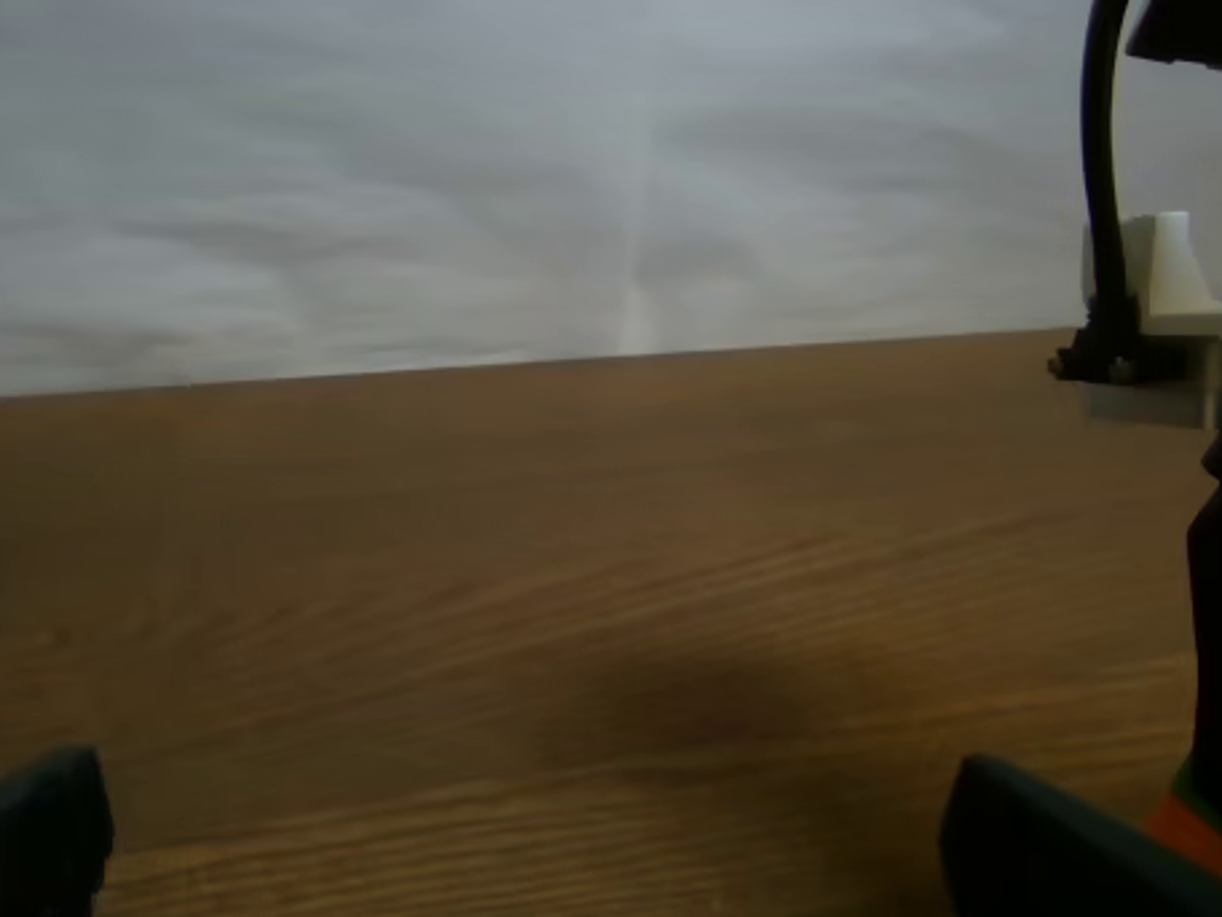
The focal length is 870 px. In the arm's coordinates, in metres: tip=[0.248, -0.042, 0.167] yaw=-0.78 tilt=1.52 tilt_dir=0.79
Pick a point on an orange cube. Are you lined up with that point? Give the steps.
Orange cube: pixel (1212, 840)
Where the gripper would land if lowered vertically: below the picture
Gap right in the picture ~ 0.181 m
Gap up in the picture ~ 0.096 m
Picture right, in the arm's axes = (cos(yaw), sin(yaw)) = (cos(-0.78), sin(-0.78)) = (0.711, -0.703)
Picture up, in the arm's axes = (-sin(yaw), cos(yaw)) = (0.703, 0.711)
Move = gap right * picture right + gap up * picture up = 0.181 * (0.711, -0.703) + 0.096 * (0.703, 0.711) = (0.196, -0.059) m
New position = tip + move = (0.248, -0.042) + (0.196, -0.059) = (0.444, -0.101) m
Length of the move = sqrt(0.196**2 + (-0.059)**2) = 0.205 m
Lined up (within 0.02 m)? 0.205 >= 0.02, so no
